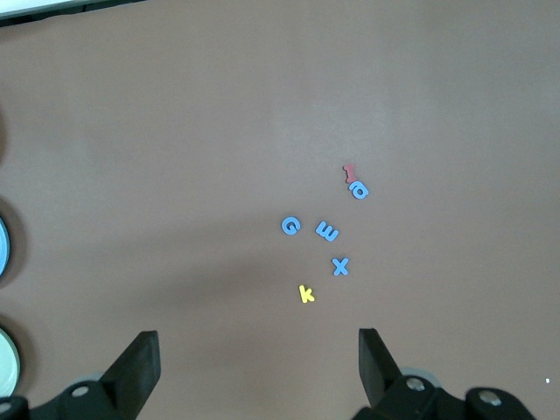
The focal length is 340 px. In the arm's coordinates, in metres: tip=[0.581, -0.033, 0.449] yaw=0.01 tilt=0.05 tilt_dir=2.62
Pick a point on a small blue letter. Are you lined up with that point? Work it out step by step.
Small blue letter: pixel (290, 223)
Going straight down, the gripper lands at: (283, 221)
Error right in the image ≈ 0.013 m
Error up in the image ≈ -0.004 m
Image right, in the arm's axes = (cos(yaw), sin(yaw)) = (cos(0.01), sin(0.01)) = (1.000, 0.010)
Image up, in the arm's axes = (-sin(yaw), cos(yaw)) = (-0.010, 1.000)
Move = error right · image right + error up · image up = 0.013 · (1.000, 0.010) + (-0.004) · (-0.010, 1.000) = (0.013, -0.004) m
Target = tip + move = (0.581, -0.033) + (0.013, -0.004) = (0.594, -0.037) m
Length of the move = √(0.013² + (-0.004)²) = 0.014 m
Lined up (within 0.02 m)? 0.014 < 0.02, so yes
